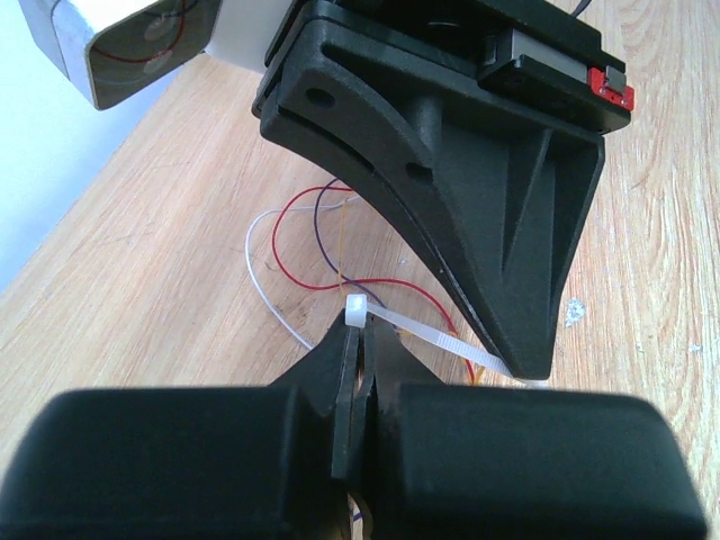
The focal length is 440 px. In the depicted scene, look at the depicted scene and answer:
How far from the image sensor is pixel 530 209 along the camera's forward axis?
0.463ft

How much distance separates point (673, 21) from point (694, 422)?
315 mm

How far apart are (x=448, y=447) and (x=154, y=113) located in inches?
26.39

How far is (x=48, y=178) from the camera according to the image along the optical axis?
0.53m

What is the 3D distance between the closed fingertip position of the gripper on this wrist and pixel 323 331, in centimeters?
13.4

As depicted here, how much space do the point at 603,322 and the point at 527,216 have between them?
0.380ft

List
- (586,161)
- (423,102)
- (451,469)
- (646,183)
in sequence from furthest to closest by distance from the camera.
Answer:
(646,183) > (586,161) > (423,102) > (451,469)

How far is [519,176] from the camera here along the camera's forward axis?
13.3 centimetres

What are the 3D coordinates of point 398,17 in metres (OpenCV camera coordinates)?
(0.009, -0.060, 0.104)

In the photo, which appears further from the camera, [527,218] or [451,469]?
[527,218]

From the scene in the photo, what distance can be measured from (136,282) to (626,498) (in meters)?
0.41

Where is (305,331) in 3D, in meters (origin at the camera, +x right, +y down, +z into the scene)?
(-0.036, 0.039, 0.286)

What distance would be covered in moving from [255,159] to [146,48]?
329 mm

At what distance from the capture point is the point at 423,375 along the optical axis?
3.47 inches

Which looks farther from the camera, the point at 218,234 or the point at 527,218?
the point at 218,234

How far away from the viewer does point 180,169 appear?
47.5 cm

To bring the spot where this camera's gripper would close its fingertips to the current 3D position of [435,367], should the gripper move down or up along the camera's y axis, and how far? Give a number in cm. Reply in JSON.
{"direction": "down", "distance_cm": 3.4}

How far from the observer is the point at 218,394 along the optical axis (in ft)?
0.11

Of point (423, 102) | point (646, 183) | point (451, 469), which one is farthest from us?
point (646, 183)

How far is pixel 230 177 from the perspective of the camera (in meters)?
0.43

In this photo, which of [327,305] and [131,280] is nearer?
[327,305]

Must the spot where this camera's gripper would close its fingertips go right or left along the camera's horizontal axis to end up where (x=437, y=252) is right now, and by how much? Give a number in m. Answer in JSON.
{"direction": "right", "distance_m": 0.030}

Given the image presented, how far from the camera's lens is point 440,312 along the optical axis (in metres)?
0.26

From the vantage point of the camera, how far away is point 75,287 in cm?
40.9

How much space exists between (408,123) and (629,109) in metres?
0.07

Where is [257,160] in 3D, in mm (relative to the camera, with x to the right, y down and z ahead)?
(-102, -109, 432)

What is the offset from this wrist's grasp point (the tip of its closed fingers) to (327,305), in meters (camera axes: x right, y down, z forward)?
(-0.015, 0.005, 0.143)
